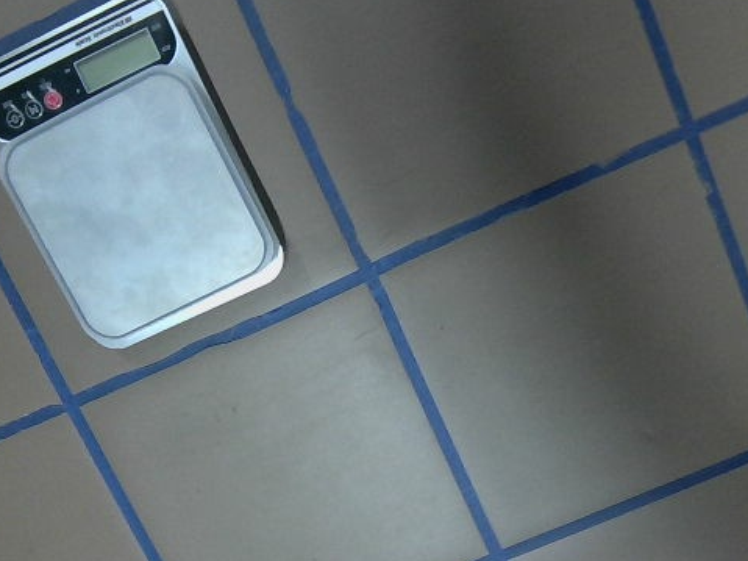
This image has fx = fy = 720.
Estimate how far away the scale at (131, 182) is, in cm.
46.3
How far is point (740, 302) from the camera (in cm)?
51.6
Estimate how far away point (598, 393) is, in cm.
53.0
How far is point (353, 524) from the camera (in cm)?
55.0
